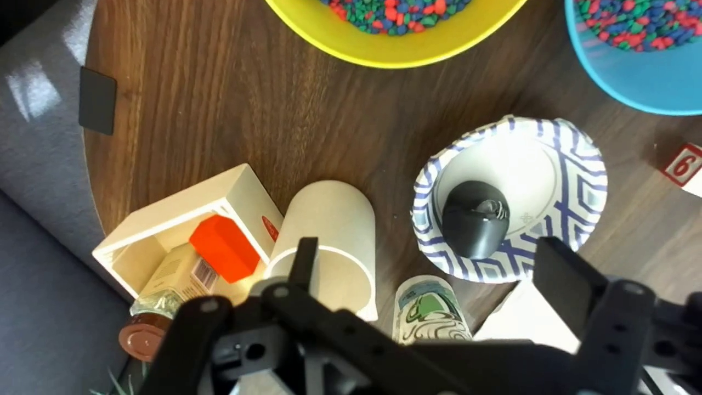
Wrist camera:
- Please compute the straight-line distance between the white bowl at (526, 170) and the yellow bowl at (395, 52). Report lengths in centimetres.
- It comes to 15.9 centimetres.
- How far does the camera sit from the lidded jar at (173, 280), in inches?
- Approximately 13.1 inches.
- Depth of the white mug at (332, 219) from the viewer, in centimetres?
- About 28.9 centimetres.
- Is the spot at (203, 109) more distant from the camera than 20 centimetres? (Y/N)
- Y
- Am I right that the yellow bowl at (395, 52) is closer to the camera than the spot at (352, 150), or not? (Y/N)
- Y
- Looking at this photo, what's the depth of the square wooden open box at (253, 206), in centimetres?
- I'd say 32.6 centimetres.
